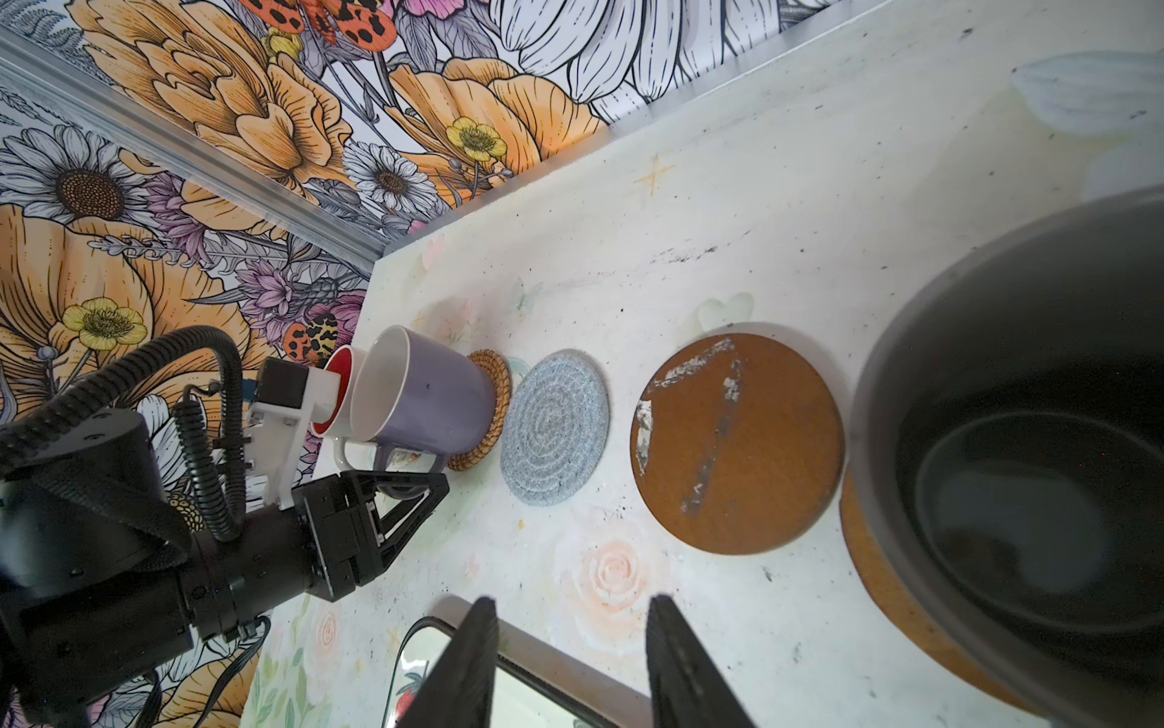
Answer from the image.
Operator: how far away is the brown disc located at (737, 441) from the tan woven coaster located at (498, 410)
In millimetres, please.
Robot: 204 millimetres
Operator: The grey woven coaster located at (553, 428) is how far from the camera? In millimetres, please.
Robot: 302 millimetres
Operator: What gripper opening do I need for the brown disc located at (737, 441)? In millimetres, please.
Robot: 109 millimetres
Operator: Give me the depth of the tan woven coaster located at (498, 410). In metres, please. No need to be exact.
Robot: 0.35 metres
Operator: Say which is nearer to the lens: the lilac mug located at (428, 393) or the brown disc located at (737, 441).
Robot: the brown disc
